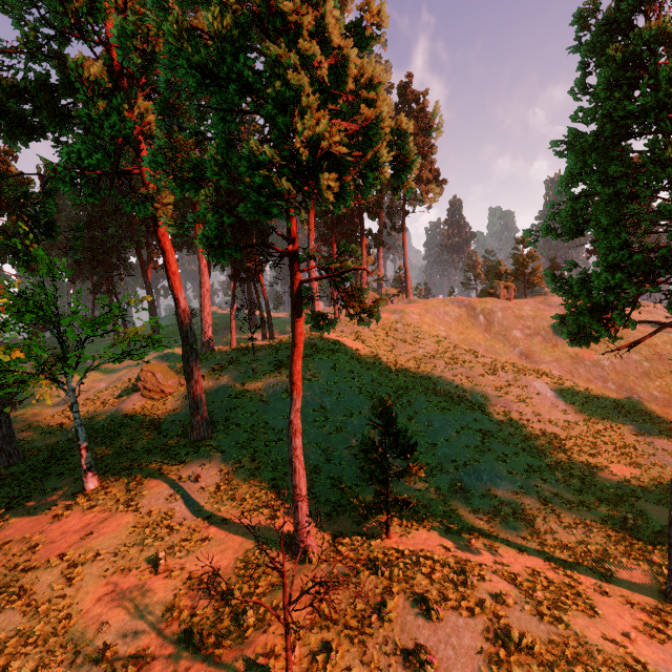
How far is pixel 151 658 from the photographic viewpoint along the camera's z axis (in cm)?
942

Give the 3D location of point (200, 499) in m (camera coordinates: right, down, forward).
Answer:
(-6.54, 7.85, 16.16)

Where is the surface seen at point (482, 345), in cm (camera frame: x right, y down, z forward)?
(1682, 115, 3859)

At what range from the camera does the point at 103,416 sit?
26.3 m

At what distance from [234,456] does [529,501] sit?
1695cm

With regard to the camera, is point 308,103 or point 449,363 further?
point 449,363

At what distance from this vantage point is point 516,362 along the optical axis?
118 ft

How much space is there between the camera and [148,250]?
6325 centimetres

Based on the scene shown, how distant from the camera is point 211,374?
1109 inches

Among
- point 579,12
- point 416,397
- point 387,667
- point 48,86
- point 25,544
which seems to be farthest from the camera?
point 416,397

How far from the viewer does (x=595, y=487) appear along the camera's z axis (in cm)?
2055

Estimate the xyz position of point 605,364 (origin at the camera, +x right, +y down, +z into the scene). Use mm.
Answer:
(27203, 2917, 33938)

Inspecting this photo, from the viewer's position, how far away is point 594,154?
1232 cm

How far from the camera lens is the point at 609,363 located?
33938 millimetres

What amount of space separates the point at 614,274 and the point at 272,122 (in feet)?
37.5

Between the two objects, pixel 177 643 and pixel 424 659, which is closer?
pixel 424 659

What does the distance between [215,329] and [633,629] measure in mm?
60443

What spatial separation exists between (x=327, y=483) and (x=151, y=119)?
20365mm

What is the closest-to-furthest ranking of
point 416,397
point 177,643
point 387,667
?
point 387,667 → point 177,643 → point 416,397

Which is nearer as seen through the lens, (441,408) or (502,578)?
(502,578)

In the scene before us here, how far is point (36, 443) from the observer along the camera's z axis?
2544 cm

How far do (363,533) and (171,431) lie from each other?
13.8 meters

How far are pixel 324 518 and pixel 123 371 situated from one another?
35028mm
